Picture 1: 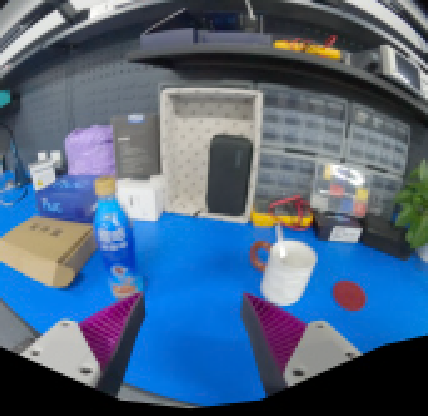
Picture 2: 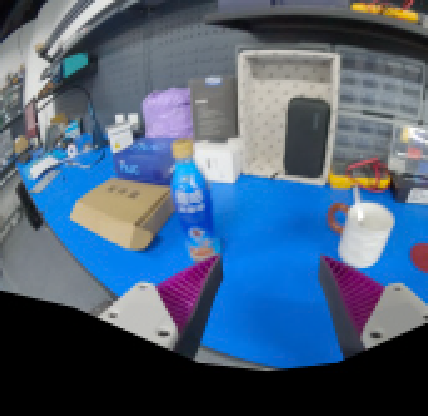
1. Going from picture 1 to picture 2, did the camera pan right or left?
Left.
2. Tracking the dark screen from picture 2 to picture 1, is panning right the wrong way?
Yes.
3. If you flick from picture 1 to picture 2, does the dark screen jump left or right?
Right.
